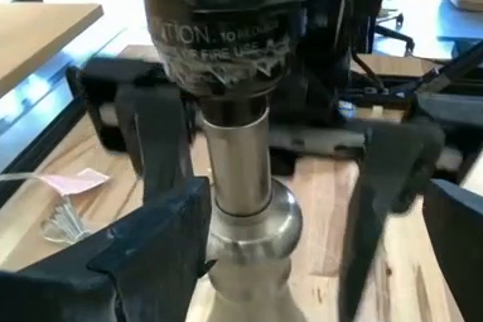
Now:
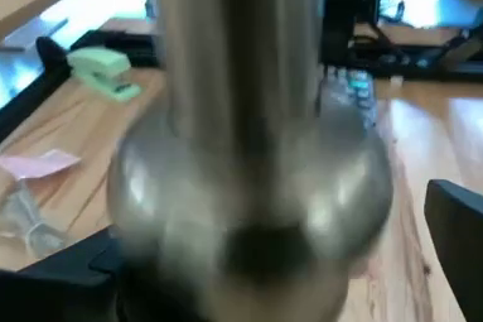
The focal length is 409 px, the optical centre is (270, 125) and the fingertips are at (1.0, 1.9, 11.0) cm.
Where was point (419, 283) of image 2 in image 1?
[381, 281]
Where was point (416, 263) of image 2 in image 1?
[381, 266]
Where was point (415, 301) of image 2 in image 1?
[377, 294]
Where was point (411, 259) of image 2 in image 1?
[377, 263]
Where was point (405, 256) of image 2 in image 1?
[372, 260]
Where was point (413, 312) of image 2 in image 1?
[375, 303]
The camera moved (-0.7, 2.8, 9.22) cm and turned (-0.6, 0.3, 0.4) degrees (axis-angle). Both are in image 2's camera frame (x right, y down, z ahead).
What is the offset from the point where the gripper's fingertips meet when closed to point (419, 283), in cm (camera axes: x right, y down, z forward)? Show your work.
Match in image 1: (381, 281)
Lens distortion: small
Corrected for the turn = (381, 281) rotated by (0.6, -0.3, -0.4) degrees = (379, 275)
Parallax in x = 379 - 419 = -40 px
Pixels from centre = 379 - 270 = 109 px
Depth = (focal length · move right - pixels from centre · move ahead) / parallax = (409 · (-0.7) - 109 · 9.22) / (-40) = (-286.3 - 1004.98) / (-40) = -1291.28 / (-40) = 32.3 cm
Right of the camera = (x - centre x) · depth / focal length = (419 - 270) · 32.3 / 409 = 11.8 cm
Down from the camera = (y - centre y) · depth / focal length = (283 - 125) · 32.3 / 409 = 12.5 cm
From the fingertips = (right, down, depth) - fingertips = (11.8, 12.5, 32.3) - (1.0, 1.9, 11.0) = (10.8, 10.6, 21.3) cm
Would closing now pinch that exact spot? no
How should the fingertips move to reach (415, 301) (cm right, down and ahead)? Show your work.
Match in image 1: (377, 294)
Lens distortion: small
Corrected for the turn = (377, 294) rotated by (0.6, -0.3, -0.4) degrees = (375, 288)
Parallax in x = 375 - 415 = -40 px
Pixels from centre = 375 - 270 = 105 px
Depth = (focal length · move right - pixels from centre · move ahead) / parallax = (409 · (-0.7) - 105 · 9.22) / (-40) = (-286.3 - 968.1) / (-40) = -1254.4 / (-40) = 31.4 cm
Right of the camera = (x - centre x) · depth / focal length = (415 - 270) · 31.4 / 409 = 11.1 cm
Down from the camera = (y - centre y) · depth / focal length = (301 - 125) · 31.4 / 409 = 13.5 cm
From the fingertips = (right, down, depth) - fingertips = (11.1, 13.5, 31.4) - (1.0, 1.9, 11.0) = (10.1, 11.6, 20.4) cm
Would closing now pinch that exact spot? no
